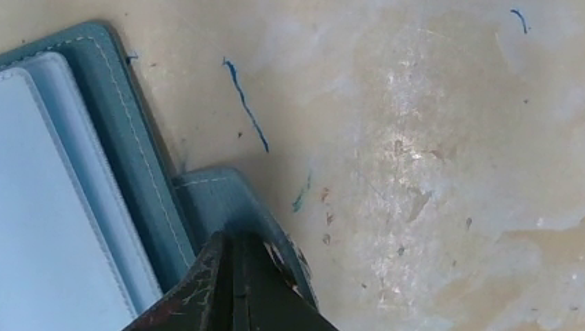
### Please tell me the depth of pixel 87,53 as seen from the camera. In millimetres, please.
about 136mm

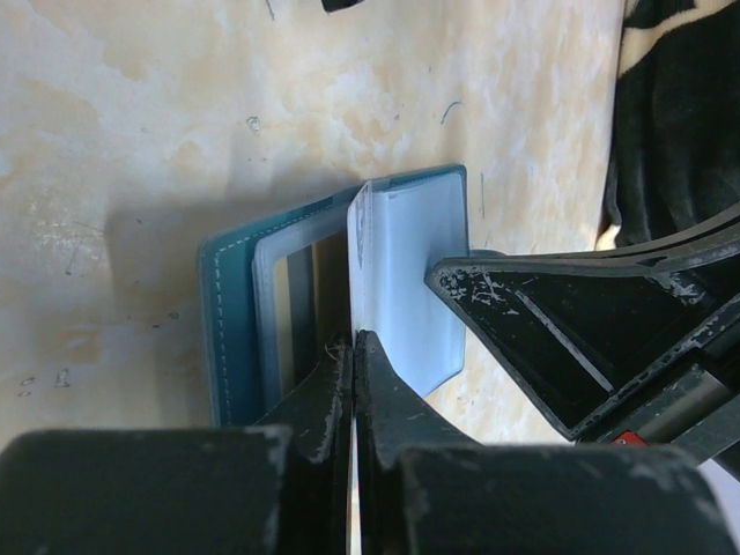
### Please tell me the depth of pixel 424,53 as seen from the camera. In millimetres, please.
about 192mm

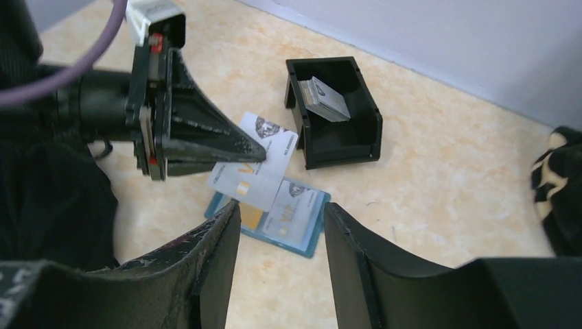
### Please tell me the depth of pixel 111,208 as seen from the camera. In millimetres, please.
about 375mm

